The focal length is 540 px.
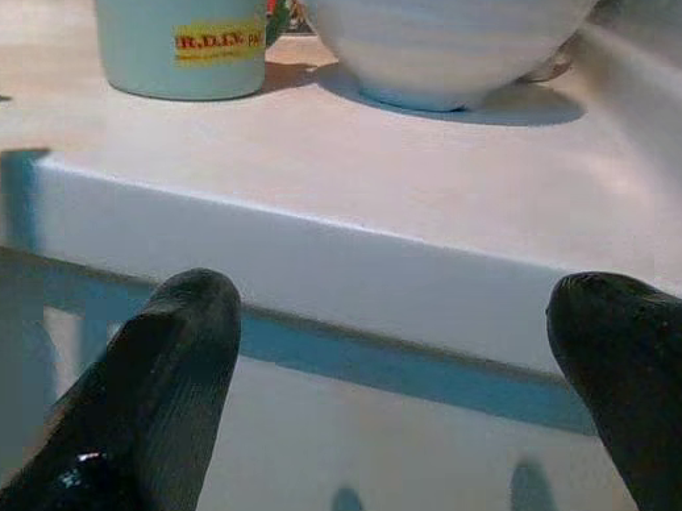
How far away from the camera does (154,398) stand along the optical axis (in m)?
0.06

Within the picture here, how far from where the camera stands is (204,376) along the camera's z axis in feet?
0.26

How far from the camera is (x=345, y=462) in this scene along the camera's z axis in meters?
0.23

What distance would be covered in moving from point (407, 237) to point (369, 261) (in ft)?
0.05

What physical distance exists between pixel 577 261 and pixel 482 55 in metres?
0.13

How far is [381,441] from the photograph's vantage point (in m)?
0.22

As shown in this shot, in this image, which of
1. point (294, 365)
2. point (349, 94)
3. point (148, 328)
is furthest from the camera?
point (349, 94)

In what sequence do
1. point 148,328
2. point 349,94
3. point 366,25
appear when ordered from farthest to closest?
point 349,94, point 366,25, point 148,328

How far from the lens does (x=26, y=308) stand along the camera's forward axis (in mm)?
235

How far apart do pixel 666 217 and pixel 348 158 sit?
0.12m

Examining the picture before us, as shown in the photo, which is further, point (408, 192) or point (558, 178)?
point (558, 178)

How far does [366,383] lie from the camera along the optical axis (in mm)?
204

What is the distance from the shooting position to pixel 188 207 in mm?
174

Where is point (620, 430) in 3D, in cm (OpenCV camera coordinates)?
(4.2, 2.6, 7.9)

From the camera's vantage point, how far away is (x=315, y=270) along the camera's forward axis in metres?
0.17

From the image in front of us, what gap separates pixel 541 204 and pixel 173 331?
145mm

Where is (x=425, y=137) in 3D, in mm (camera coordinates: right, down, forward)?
(38, -53, 240)

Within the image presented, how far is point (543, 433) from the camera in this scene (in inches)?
7.57

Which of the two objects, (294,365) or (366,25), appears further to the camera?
(366,25)

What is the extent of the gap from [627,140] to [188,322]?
257mm

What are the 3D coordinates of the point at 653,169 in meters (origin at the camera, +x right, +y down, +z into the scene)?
(0.132, -0.036, 0.220)

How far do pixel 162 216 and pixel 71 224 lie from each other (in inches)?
1.45

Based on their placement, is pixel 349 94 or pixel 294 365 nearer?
pixel 294 365
